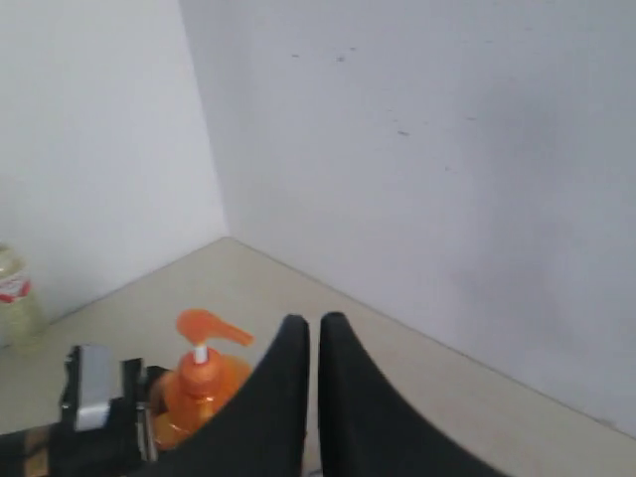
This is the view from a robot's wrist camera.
Question: Say which is nearer to the lens: the pale bottle at (15, 292) or pixel (278, 381). Answer in a sentence.
Answer: Of pixel (278, 381) and the pale bottle at (15, 292), the one nearer the lens is pixel (278, 381).

Question: What is the Euclidean distance between pixel (254, 283) and the pale bottle at (15, 292)? Use centimeters. A rough figure will do. Answer in a sentence.
Answer: The vector from pixel (254, 283) to the pale bottle at (15, 292) has a length of 41 cm.

Question: What's the distance from my viewpoint to pixel (16, 298)? Use centimeters. A rough figure will do. Tell me briefly.
Answer: In camera coordinates, pixel (16, 298) has a depth of 82 cm.

Question: Quick check: how far is pixel (332, 413) from pixel (16, 298)? Use centimeters. A rough figure will do. Answer in a sentence.
Answer: The real-world distance between pixel (332, 413) and pixel (16, 298) is approximately 90 cm.

Question: I'm trying to tell which is farther from the camera, pixel (24, 152) or pixel (254, 283). Answer in a sentence.
Answer: Between pixel (24, 152) and pixel (254, 283), the more distant from the lens is pixel (254, 283).

Question: Which is nearer to the camera, would you say: pixel (145, 103) or pixel (332, 413)? Answer in a sentence.
Answer: Weighing pixel (145, 103) against pixel (332, 413) for camera distance, the nearer is pixel (332, 413).

Question: How long would a straight line from pixel (89, 382) to pixel (24, 152) be? Use centimeters. A rough figure will do. Tell me briefly.
Answer: Straight-line distance, pixel (89, 382) to pixel (24, 152): 55 cm.

Question: what depth is pixel (89, 382) at
Use centimeters. A rough figure will do. Tell me briefly.
Answer: By my estimate, pixel (89, 382) is 40 cm from the camera.

